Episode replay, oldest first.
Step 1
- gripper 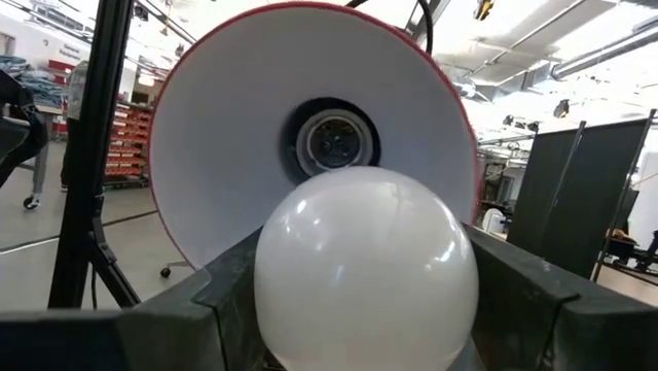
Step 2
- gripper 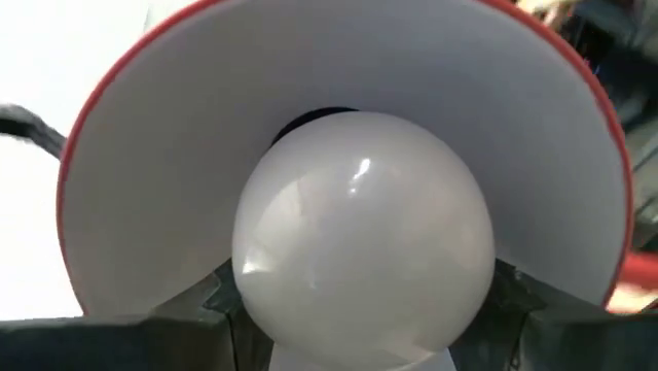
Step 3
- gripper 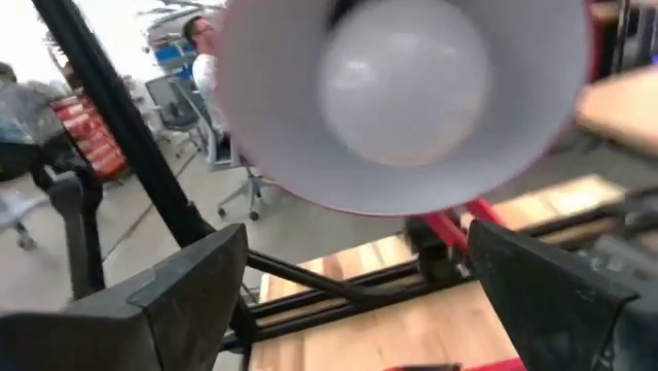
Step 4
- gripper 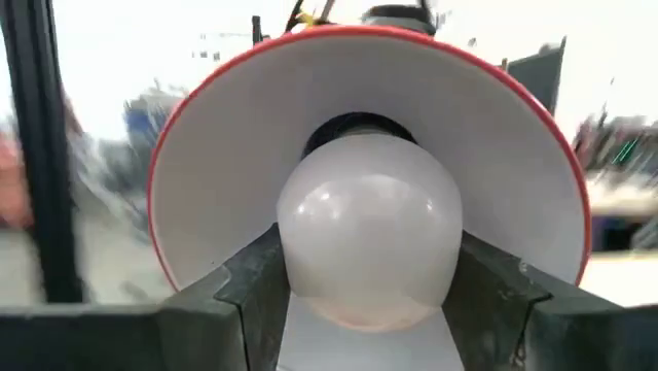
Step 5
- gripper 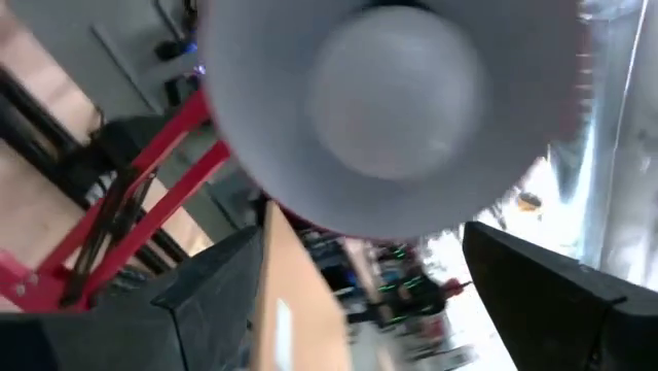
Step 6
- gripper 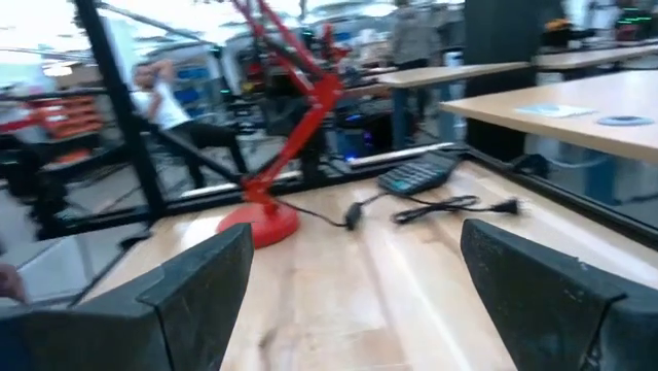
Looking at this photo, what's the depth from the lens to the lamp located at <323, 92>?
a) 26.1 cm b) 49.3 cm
b)
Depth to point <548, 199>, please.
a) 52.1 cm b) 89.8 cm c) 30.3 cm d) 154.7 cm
a)
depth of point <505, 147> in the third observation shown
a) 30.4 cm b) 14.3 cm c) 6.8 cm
b)
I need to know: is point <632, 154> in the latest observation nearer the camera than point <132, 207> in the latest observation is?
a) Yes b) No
a)
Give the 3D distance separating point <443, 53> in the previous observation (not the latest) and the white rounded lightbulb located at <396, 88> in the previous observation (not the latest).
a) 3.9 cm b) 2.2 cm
b)
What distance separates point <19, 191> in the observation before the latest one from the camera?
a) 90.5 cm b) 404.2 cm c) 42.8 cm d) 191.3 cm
c)
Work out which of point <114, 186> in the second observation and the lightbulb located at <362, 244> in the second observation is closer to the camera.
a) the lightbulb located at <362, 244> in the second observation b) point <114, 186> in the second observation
a)
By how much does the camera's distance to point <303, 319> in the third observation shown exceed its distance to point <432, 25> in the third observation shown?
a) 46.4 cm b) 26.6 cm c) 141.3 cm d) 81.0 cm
a)
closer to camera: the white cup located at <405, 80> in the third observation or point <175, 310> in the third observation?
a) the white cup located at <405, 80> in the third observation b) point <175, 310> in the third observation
b)
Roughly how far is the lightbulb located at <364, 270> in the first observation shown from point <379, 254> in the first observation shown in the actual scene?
0.5 cm
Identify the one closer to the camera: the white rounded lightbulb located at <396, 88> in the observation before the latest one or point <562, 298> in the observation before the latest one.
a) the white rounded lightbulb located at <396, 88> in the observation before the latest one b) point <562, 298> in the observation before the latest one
b)
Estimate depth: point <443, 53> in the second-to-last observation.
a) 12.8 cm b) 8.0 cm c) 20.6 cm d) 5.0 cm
a)
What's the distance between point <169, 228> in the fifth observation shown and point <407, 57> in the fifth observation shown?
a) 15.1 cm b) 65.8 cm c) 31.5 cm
b)
